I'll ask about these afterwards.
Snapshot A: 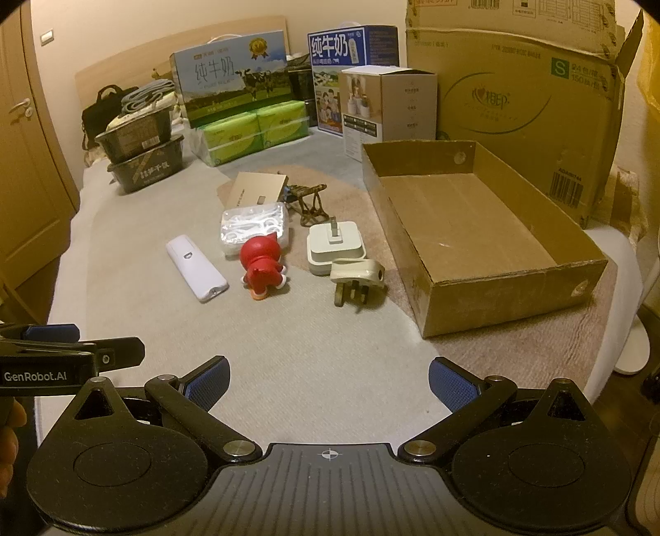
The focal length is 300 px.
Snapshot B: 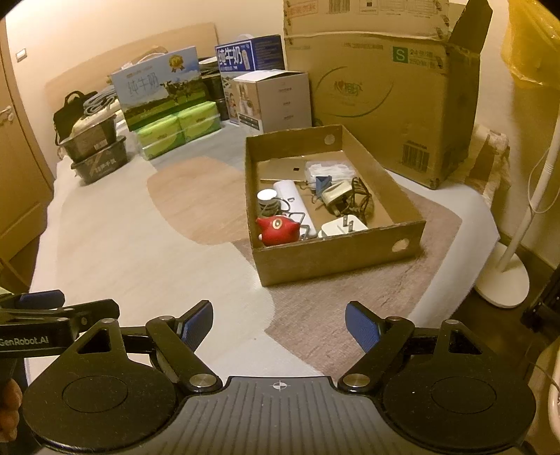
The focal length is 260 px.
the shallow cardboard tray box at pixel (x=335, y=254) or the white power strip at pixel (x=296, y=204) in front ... The shallow cardboard tray box.
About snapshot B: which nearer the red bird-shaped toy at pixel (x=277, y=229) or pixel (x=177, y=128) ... The red bird-shaped toy at pixel (x=277, y=229).
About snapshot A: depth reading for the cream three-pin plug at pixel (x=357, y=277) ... 27.6 cm.
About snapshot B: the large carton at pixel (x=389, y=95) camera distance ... 38.4 cm.
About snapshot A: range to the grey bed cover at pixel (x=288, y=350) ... 26.9 cm.
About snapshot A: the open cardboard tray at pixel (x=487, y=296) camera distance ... 23.3 cm.
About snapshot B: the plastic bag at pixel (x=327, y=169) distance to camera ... 44.5 cm.
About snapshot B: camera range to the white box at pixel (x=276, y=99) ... 49.7 cm.
